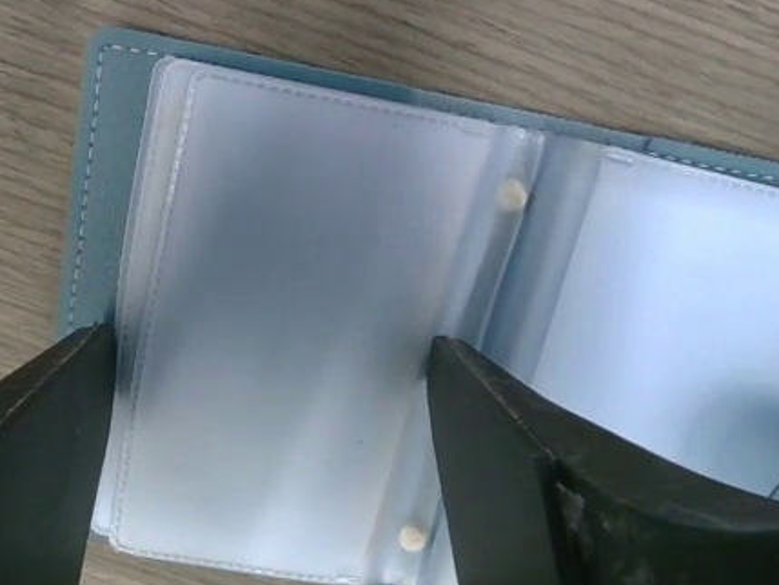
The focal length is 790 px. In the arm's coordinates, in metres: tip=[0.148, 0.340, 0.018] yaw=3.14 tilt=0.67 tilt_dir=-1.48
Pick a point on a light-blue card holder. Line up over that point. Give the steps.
Light-blue card holder: pixel (325, 217)
Spot straight below the gripper: (264, 354)
Error right in the picture ≈ 0.011 m
Error up in the picture ≈ 0.027 m
Picture right, in the arm's axes = (cos(yaw), sin(yaw)) = (cos(3.14), sin(3.14)) = (-1.000, 0.002)
Picture up, in the arm's axes = (-sin(yaw), cos(yaw)) = (-0.002, -1.000)
Move = error right × picture right + error up × picture up = 0.011 × (-1.000, 0.002) + 0.027 × (-0.002, -1.000) = (-0.011, -0.027) m
Target = tip + move = (0.148, 0.340) + (-0.011, -0.027) = (0.137, 0.313) m
Length of the move = √((-0.011)² + (-0.027)²) = 0.029 m
Lined up before moving (within 0.02 m)? 0.029 ≥ 0.02, so no
